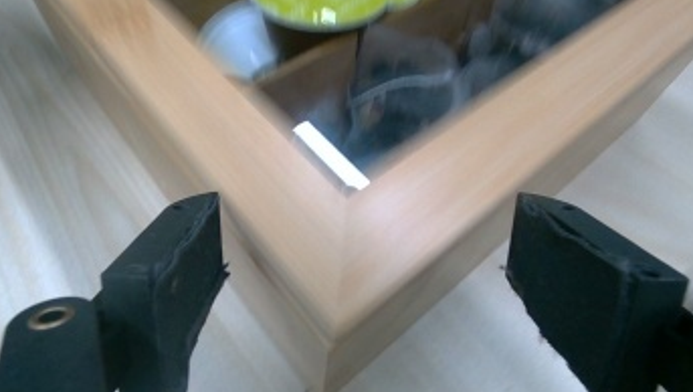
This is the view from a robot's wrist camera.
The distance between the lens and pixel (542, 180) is 4.7 inches.
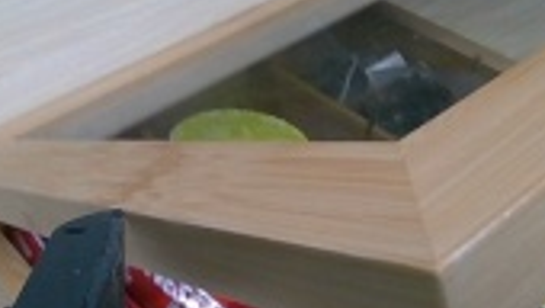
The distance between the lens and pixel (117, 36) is 18.5 inches.
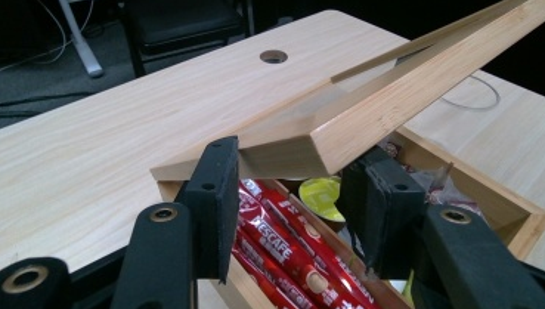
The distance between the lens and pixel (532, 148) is 16.4 inches.
